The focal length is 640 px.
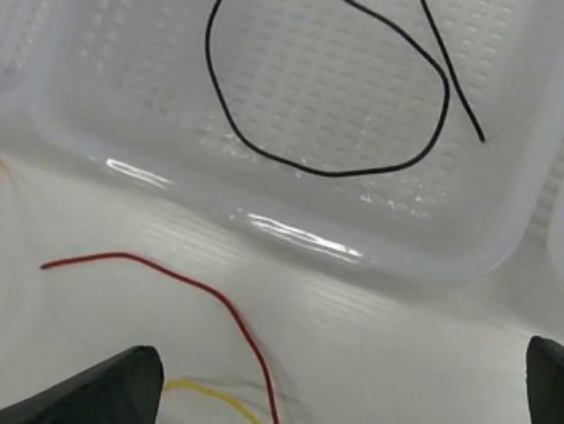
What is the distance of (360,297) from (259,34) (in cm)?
18.5

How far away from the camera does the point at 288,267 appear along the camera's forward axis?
1.315ft

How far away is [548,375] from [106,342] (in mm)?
346

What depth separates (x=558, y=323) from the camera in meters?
0.350

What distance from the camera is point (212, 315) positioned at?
0.407 meters

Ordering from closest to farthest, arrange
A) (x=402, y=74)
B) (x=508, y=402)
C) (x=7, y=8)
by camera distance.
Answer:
(x=508, y=402)
(x=402, y=74)
(x=7, y=8)

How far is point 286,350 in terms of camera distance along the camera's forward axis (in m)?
0.389

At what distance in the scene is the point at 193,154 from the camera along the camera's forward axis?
17.04 inches

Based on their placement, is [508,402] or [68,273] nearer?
[508,402]

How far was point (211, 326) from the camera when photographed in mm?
405

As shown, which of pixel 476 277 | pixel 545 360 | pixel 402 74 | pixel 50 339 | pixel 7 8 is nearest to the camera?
pixel 545 360

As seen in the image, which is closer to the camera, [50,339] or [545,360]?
[545,360]

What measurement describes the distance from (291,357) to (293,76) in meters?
0.179

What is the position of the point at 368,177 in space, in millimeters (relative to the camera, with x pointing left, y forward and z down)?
(-54, 394, -21)

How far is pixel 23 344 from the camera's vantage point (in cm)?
43.7

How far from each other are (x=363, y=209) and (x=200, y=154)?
0.116 metres

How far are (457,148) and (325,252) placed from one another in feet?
0.450

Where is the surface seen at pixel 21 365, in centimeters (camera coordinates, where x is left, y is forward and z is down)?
(17.1, 43.4, 10.2)

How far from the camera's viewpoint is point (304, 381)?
0.382 m

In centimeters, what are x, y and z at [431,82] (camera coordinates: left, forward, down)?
(-9.3, 39.6, -8.0)

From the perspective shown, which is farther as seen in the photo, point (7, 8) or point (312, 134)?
point (7, 8)

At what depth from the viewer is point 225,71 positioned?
43.2 centimetres

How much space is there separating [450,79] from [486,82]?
0.022 m
